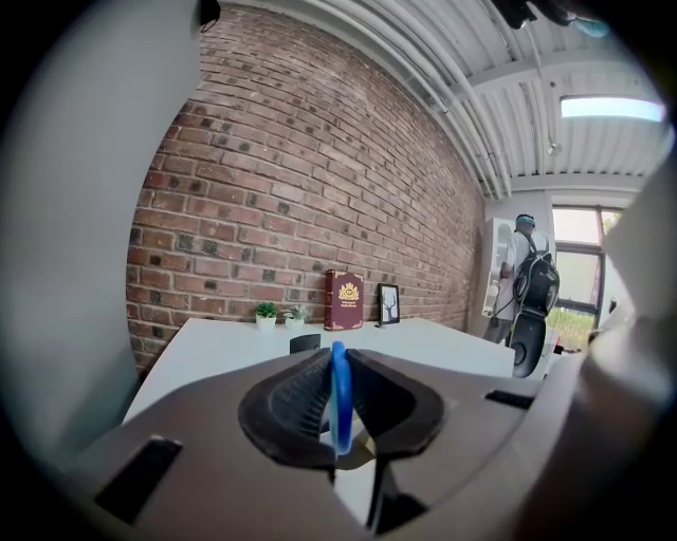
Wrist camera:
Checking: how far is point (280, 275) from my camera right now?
approx. 54.5 cm
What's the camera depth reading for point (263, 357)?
approx. 33.0 cm
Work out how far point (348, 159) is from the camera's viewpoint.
approx. 63.5 cm
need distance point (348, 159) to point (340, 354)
approx. 77.6 cm
